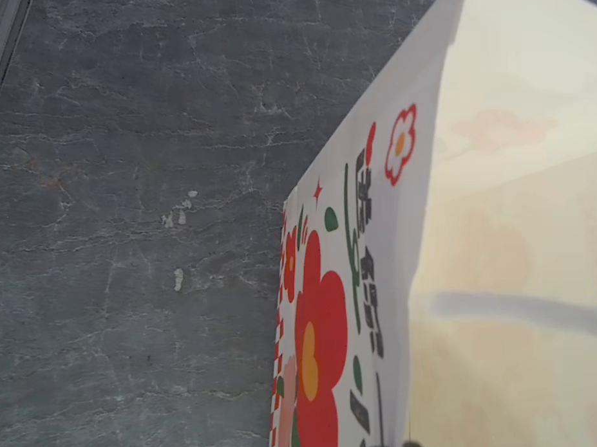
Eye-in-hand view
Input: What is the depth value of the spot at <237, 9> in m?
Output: 0.440
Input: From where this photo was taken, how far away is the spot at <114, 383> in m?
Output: 0.368
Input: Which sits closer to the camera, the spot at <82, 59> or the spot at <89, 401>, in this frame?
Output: spot at <89, 401>
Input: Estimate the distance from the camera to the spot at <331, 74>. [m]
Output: 0.427
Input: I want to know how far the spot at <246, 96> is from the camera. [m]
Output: 0.420
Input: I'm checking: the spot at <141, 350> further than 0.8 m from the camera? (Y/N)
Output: N
